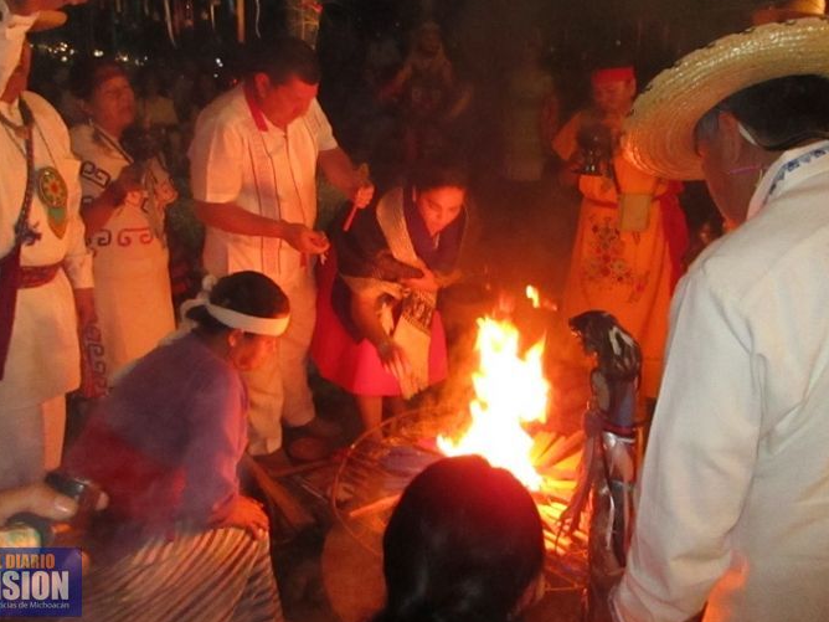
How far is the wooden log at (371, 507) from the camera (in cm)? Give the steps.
Edge pixels: (348, 515), (400, 496)
Real span ≈ 25.6 cm
Span in the image = sqrt((400 - 348)^2 + (515 - 496)^2) = 55 px
Focal length ≈ 700 px
Depth = focal length * real span / span in the image = 700 * 25.6 / 55 = 325.8 cm
